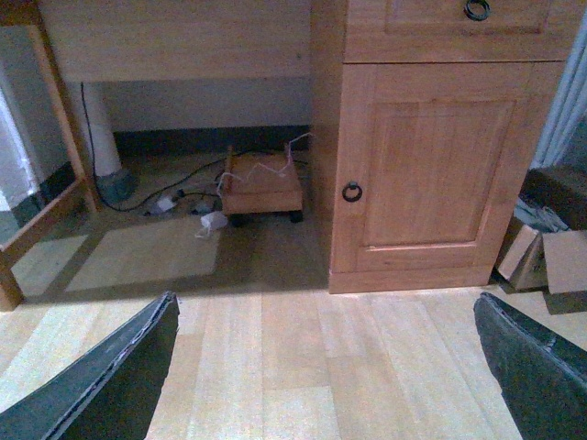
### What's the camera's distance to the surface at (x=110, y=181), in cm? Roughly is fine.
136

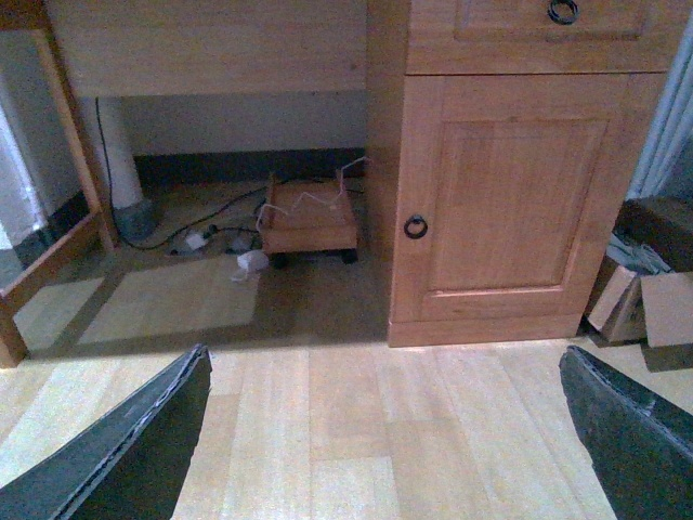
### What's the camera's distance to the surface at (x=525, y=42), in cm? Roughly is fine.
64

